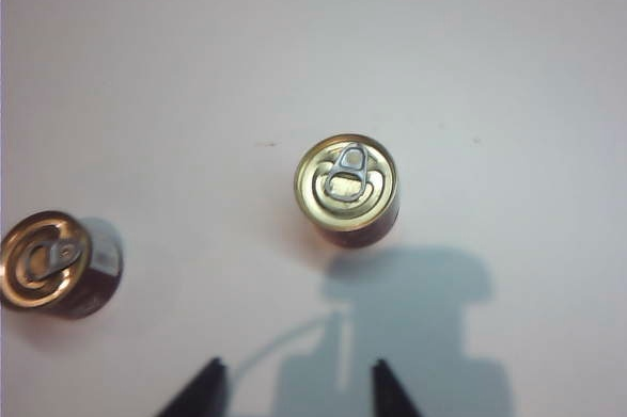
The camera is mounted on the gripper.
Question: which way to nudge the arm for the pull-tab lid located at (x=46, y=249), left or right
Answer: left

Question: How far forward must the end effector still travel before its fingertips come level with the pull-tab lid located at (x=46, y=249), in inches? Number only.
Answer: 5.6

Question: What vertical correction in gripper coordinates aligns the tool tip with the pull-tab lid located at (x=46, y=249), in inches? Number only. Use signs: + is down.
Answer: 3.3

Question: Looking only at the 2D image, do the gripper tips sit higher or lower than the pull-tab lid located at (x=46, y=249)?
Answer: lower

